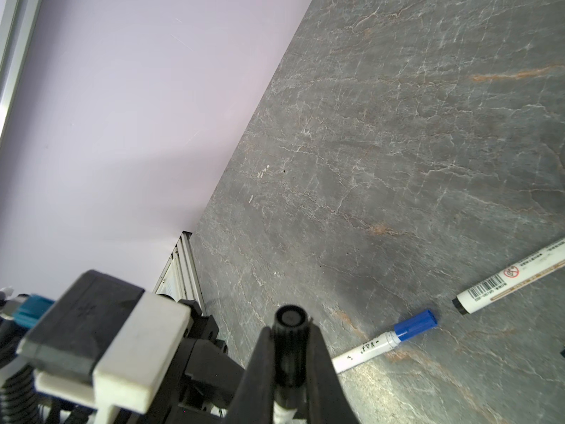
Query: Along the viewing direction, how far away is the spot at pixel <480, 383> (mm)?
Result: 177 mm
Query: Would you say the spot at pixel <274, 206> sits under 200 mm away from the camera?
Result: nope
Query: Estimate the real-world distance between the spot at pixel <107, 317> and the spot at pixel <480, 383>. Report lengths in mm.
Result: 243 mm
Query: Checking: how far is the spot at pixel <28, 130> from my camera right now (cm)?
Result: 43.8 cm
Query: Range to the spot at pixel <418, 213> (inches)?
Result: 9.3 in
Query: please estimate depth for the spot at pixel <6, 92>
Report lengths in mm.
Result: 384 mm
